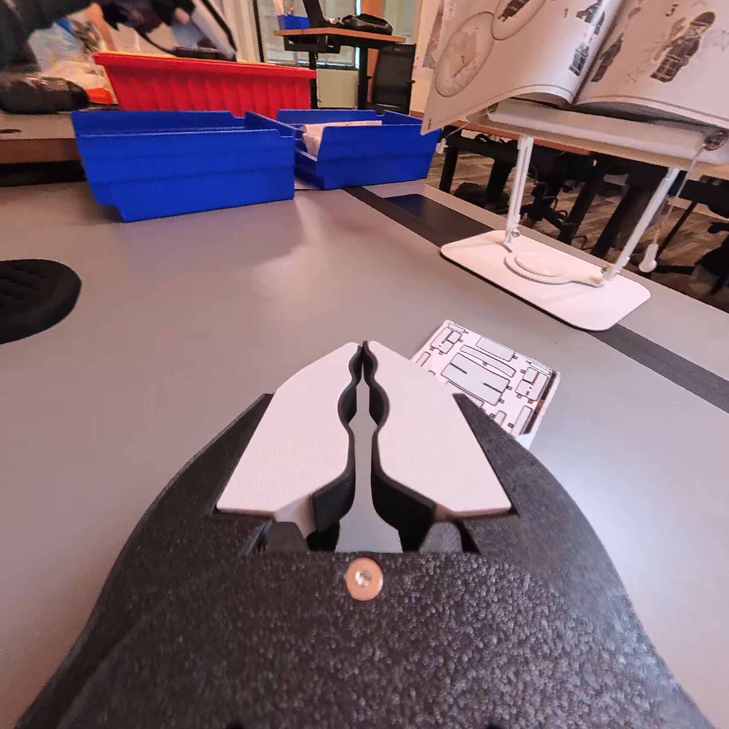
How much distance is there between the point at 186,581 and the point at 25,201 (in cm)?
70.5

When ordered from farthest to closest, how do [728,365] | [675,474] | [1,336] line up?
[728,365] > [1,336] > [675,474]

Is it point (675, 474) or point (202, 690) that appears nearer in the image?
point (202, 690)

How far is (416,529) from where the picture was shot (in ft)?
0.231

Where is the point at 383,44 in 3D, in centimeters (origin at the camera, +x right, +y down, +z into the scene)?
(16.5, -275.8, 263.4)

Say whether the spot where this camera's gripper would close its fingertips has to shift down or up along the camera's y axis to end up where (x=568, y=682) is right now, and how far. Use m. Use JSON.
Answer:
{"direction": "down", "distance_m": 0.049}

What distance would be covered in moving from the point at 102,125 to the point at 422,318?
616mm

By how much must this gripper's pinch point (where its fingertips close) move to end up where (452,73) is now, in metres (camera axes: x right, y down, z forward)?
(0.092, -0.297, 0.176)

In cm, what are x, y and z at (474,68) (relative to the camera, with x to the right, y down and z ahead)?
(10.7, -29.0, 30.0)

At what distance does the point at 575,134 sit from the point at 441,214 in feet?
0.925

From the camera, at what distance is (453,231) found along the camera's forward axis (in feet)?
1.596

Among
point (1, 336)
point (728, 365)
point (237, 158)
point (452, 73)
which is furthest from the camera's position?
point (237, 158)

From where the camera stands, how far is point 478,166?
13.163ft

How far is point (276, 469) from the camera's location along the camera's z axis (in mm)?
72

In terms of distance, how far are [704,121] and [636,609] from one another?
0.991 ft

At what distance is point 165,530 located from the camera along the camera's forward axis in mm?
60

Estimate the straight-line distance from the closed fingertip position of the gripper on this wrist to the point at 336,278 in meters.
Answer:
0.239

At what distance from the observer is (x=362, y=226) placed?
18.99 inches

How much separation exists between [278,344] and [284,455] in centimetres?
20.8

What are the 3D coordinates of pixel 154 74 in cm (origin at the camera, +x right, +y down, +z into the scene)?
(-39.4, -54.4, 57.5)

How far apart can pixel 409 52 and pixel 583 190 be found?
10.385 ft

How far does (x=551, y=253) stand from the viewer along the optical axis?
0.440 metres

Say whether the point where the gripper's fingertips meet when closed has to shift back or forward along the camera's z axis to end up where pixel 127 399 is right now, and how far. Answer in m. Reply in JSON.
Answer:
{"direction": "forward", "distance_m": 0.076}

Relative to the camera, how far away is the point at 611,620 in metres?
0.048

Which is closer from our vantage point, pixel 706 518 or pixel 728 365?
pixel 706 518

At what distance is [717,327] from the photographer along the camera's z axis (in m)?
0.335

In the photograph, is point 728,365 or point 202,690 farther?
point 728,365
